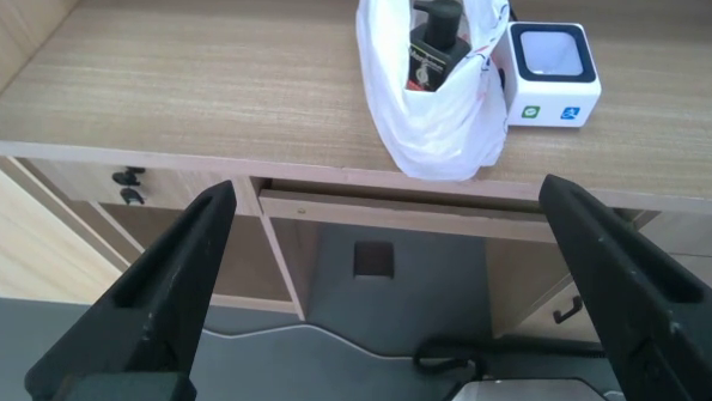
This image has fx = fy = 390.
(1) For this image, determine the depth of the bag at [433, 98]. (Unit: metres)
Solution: 0.314 metres
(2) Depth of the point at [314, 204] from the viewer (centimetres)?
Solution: 51.6 centimetres
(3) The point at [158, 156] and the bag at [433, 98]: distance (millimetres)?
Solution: 308 millimetres
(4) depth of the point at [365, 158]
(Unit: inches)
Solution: 17.0 inches
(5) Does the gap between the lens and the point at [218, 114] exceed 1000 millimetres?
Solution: no
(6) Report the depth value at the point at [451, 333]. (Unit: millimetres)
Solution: 1015 millimetres
